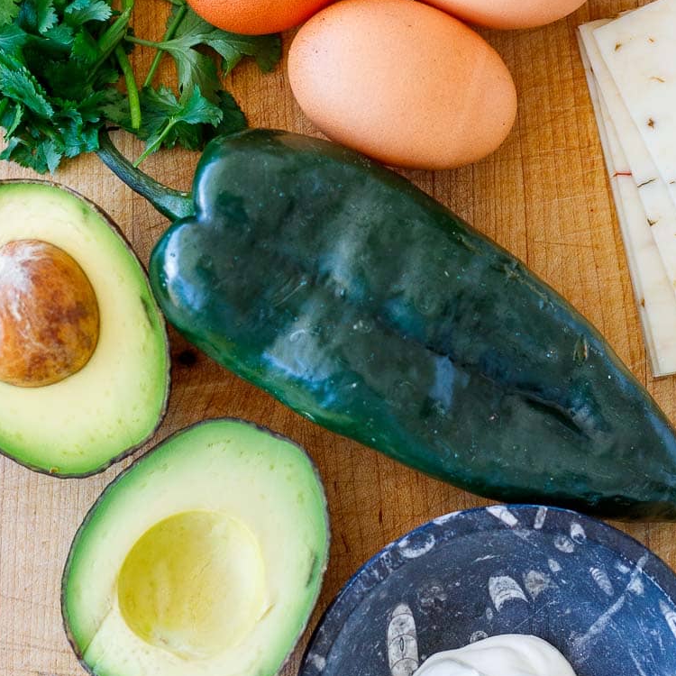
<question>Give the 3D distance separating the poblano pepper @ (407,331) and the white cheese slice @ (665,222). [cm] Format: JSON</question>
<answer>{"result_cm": 7.7}</answer>
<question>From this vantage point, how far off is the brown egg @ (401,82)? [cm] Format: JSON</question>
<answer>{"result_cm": 42.0}</answer>
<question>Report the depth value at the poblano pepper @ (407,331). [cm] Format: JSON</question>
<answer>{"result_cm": 42.5}</answer>
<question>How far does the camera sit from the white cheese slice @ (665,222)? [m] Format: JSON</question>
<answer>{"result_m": 0.451}</answer>
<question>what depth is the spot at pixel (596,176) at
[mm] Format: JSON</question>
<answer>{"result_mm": 459}</answer>
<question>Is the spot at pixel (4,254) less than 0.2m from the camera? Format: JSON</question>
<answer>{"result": false}</answer>
